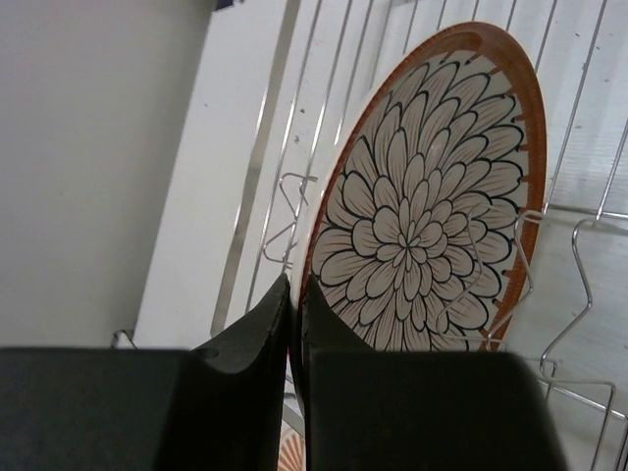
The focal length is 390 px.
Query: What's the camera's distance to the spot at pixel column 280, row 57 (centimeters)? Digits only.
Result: 52.9
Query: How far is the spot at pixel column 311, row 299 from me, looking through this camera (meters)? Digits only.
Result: 0.116
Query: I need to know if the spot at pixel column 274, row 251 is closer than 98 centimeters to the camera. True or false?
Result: true
